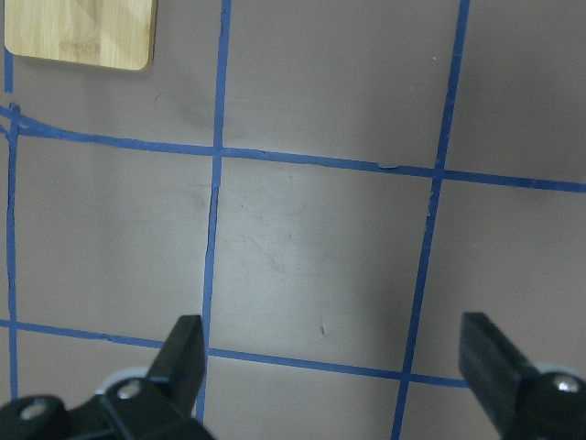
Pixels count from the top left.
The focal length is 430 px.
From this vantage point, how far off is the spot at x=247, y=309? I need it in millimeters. 499
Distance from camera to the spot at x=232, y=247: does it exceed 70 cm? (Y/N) N
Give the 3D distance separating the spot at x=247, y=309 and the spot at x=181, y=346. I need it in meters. 0.385
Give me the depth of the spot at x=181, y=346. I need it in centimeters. 12.1
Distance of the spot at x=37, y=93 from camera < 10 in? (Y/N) N
